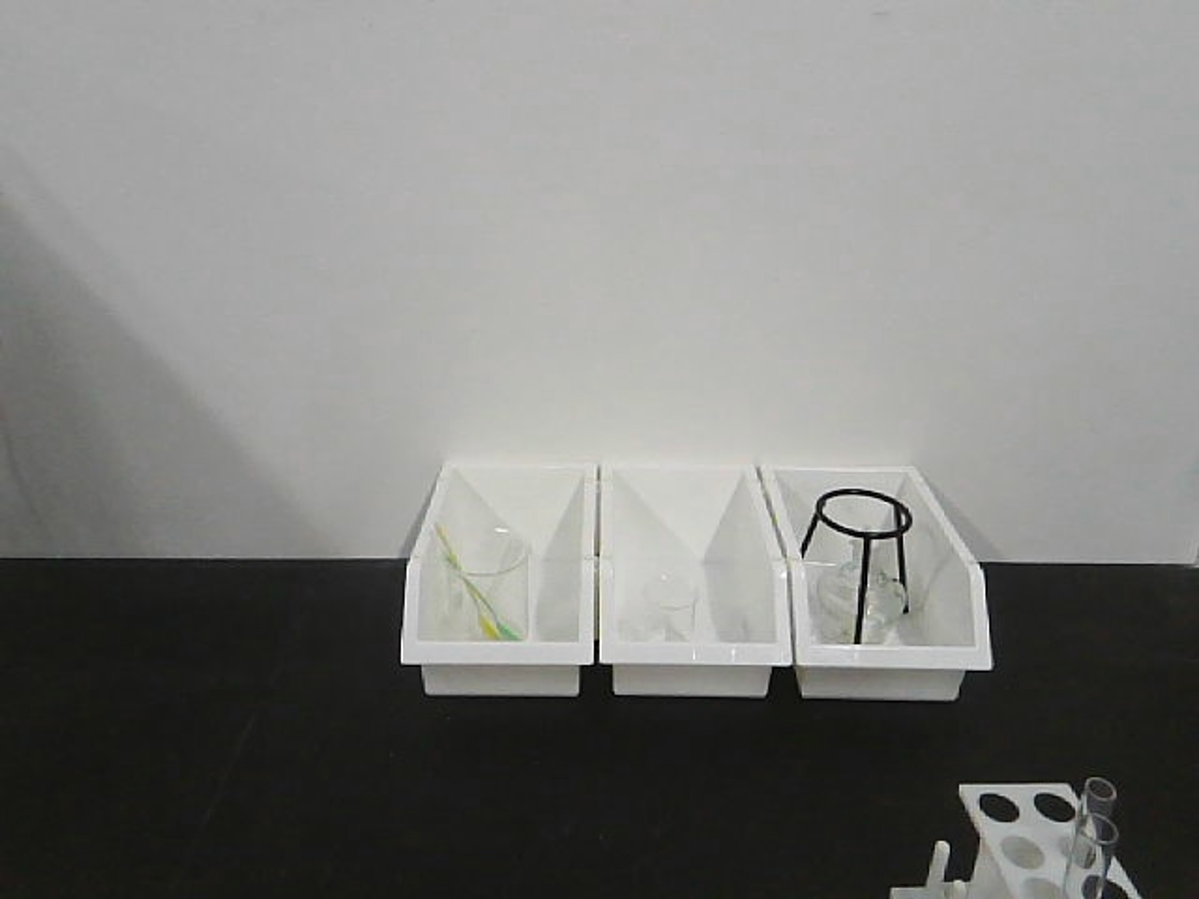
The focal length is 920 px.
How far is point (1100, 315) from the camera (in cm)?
85.6
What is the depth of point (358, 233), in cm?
82.8
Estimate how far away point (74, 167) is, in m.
0.807
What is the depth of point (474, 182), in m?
0.811
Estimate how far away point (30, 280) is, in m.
0.842
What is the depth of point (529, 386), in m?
0.892
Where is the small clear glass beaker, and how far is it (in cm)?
(667, 609), 86.6 cm
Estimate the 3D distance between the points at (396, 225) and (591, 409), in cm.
24.9
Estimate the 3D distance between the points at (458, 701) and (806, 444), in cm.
41.1
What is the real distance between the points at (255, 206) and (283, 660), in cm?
40.8
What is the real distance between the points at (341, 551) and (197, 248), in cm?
32.9
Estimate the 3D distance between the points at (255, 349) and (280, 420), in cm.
7.4
